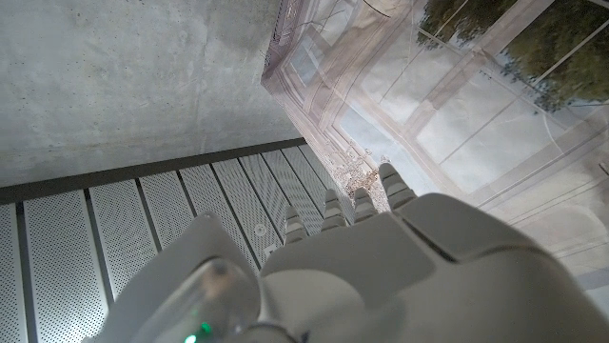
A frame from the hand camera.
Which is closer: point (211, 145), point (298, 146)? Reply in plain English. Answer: That would be point (211, 145).
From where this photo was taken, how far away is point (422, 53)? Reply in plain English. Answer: 454 millimetres or so.
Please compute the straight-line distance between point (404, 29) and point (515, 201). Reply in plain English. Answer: About 397 millimetres apart.
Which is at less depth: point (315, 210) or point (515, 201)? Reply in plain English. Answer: Point (515, 201) sits closer.
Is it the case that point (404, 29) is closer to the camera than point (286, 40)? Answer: yes
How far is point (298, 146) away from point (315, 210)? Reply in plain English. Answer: approx 595 millimetres
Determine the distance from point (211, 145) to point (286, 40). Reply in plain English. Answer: About 812 millimetres.
